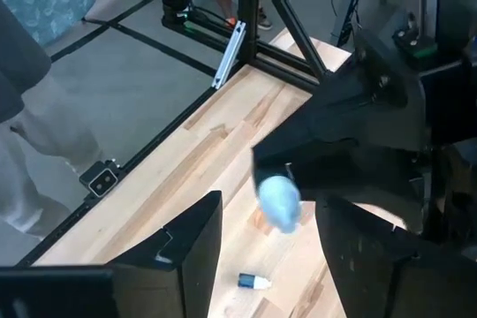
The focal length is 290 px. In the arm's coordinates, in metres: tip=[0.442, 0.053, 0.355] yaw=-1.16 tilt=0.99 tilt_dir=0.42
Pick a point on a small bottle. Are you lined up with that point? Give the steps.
Small bottle: at (252, 282)
Spot straight below the gripper: (273, 217)
Gap right in the picture: about -0.010 m
Gap up in the picture: about 0.050 m (measured in the arm's xy plane; from this camera angle, the point appears below the landing spot)
Picture right, in the arm's axes = (cos(yaw), sin(yaw)) = (cos(-1.16), sin(-1.16)) = (0.399, -0.917)
Picture up, in the arm's axes = (-sin(yaw), cos(yaw)) = (0.917, 0.399)
Move = gap right * picture right + gap up * picture up = -0.010 * (0.399, -0.917) + 0.050 * (0.917, 0.399) = (0.042, 0.029) m
New position = tip + move = (0.442, 0.053) + (0.042, 0.029) = (0.484, 0.082) m
Distance to move = sqrt(0.042^2 + 0.029^2) = 0.051 m
Lined up (within 0.02 m)? 0.051 >= 0.02, so no
